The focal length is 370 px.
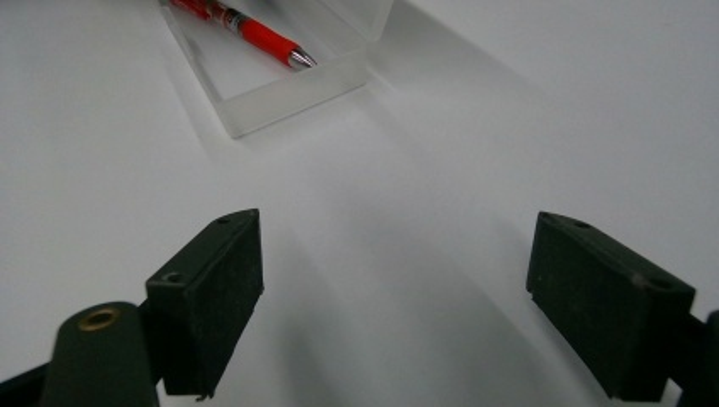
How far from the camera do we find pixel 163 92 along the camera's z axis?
0.180m

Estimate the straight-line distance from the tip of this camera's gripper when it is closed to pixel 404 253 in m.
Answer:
0.015

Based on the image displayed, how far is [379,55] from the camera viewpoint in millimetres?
187

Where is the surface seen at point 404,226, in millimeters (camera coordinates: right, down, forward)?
(16, 8, 128)

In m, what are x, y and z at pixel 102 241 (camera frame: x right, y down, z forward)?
(-0.092, 0.014, 0.131)

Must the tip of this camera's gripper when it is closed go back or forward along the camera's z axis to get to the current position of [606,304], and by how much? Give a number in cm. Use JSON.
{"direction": "back", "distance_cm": 4.5}

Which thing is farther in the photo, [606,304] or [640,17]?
[640,17]

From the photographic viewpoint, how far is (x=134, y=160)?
15.4 cm

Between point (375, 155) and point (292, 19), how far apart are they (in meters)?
0.116

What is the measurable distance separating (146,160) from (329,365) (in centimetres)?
11.5

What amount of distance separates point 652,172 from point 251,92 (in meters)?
0.156

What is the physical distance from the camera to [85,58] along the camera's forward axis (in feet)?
0.664

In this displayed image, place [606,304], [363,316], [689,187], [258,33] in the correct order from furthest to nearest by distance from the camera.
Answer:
[258,33]
[689,187]
[363,316]
[606,304]

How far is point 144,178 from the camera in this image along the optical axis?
14.8cm

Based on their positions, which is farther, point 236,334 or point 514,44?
point 514,44

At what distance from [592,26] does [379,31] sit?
120mm

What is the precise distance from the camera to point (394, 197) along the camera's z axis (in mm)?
136

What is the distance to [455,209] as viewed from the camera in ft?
0.431

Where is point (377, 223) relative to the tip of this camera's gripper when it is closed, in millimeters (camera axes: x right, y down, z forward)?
(-2, 0, 17)

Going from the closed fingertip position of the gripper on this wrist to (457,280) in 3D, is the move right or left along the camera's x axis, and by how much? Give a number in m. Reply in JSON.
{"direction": "right", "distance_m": 0.022}

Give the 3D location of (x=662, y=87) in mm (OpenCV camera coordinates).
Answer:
(135, -52, 163)

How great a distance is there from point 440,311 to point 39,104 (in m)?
0.211

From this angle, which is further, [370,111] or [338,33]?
[338,33]

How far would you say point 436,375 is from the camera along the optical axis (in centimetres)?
10.0

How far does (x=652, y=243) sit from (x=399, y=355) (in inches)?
3.59

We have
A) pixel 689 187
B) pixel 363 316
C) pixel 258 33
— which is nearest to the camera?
pixel 363 316

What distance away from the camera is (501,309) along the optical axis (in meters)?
0.110
